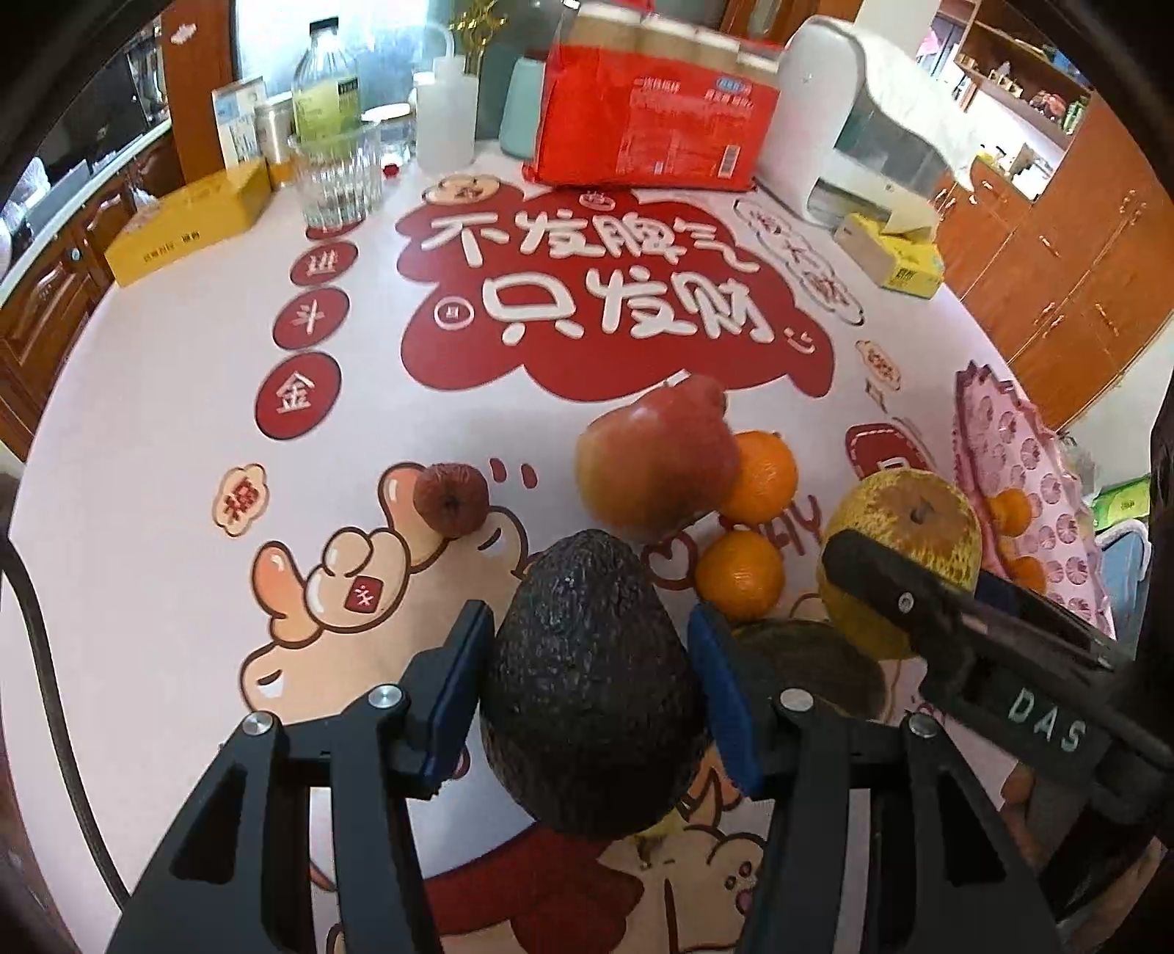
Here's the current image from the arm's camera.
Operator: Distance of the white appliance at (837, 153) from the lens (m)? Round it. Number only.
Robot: 0.33
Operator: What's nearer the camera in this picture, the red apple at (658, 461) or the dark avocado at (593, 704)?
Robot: dark avocado
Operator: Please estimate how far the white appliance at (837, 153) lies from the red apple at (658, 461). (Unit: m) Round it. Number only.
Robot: 0.48
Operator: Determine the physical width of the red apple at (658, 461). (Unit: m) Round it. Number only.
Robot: 0.07
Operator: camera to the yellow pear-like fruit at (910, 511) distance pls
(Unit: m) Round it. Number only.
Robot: 0.12
